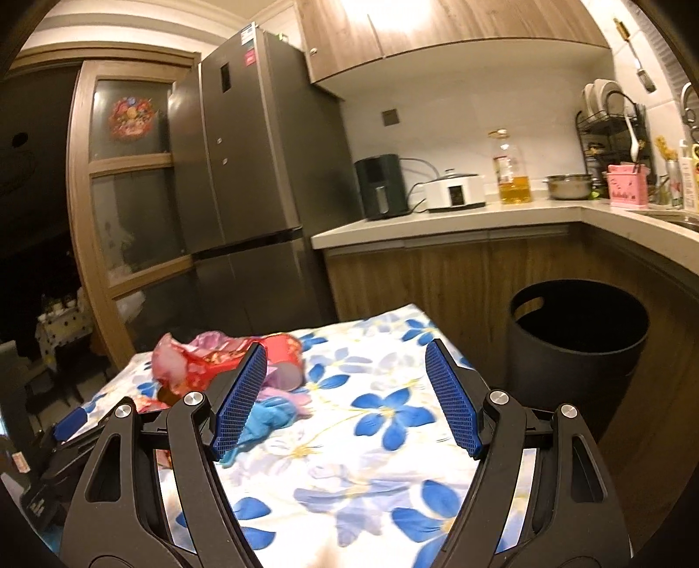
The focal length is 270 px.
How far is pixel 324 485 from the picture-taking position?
0.626 ft

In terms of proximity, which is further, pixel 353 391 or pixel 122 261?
pixel 122 261

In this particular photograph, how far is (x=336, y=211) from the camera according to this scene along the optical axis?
120.1 centimetres

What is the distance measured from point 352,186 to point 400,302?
0.73m

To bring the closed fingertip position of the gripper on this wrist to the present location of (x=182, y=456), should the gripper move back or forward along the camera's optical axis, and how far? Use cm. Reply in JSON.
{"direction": "back", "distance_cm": 8.0}

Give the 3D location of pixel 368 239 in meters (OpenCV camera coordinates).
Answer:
(0.076, -0.135, 0.920)

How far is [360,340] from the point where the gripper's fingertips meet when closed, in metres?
0.38

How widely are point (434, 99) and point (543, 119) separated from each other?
1.959 ft

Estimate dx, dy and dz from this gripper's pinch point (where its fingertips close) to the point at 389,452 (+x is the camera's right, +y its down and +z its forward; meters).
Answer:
(0.042, 0.136, 0.090)

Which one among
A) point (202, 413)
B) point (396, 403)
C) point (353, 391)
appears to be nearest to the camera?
point (202, 413)

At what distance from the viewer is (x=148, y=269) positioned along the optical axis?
1050mm

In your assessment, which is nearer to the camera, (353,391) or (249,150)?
(353,391)

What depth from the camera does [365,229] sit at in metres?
0.91

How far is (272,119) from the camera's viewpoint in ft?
2.68

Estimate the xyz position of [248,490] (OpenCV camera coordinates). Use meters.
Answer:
(-0.096, 0.208, 0.186)

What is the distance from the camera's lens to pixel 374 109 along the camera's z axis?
4.141 ft

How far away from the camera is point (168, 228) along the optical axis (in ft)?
3.99

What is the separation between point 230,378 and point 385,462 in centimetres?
20.1

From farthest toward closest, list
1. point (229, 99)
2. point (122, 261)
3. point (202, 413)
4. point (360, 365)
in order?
point (122, 261) → point (229, 99) → point (360, 365) → point (202, 413)

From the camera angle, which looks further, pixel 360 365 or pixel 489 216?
pixel 489 216

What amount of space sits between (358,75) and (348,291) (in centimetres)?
101.6

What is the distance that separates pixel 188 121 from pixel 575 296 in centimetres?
153.5

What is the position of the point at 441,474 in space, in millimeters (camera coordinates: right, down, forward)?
(85, 176, 179)

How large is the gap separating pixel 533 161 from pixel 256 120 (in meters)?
1.28

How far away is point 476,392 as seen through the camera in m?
0.08

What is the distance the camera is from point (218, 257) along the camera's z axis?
43.79 inches

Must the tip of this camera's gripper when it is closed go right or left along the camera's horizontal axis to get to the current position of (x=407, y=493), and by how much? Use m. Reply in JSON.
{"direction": "right", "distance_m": 0.052}
